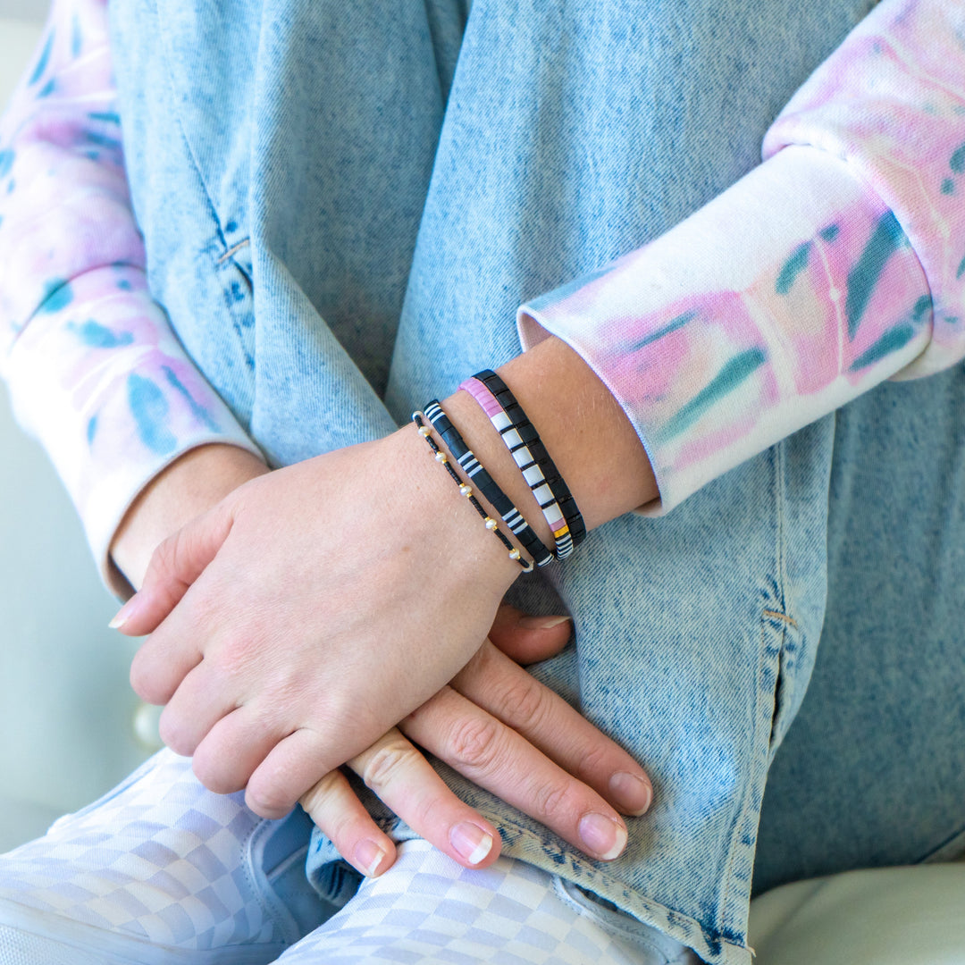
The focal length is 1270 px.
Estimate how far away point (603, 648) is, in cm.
38.2
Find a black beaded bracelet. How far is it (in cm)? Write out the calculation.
Pixel: (531, 459)
Opposite edges: (481, 373), (577, 544)
Size in the image = √((577 - 481)² + (544 - 373)²) = 196 px
True size ≈ 5.7 cm
Depth = focal length · true size / size in the image = 1270 · 5.7 / 196 = 36.9 cm
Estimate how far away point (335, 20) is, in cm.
41.7
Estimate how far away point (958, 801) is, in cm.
46.9
